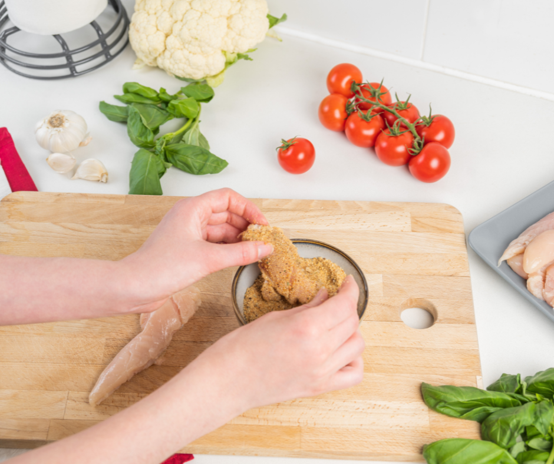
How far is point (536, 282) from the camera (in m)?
0.63
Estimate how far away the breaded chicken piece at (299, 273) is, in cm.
58.7
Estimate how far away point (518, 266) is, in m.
0.65
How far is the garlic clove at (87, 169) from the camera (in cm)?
73.0
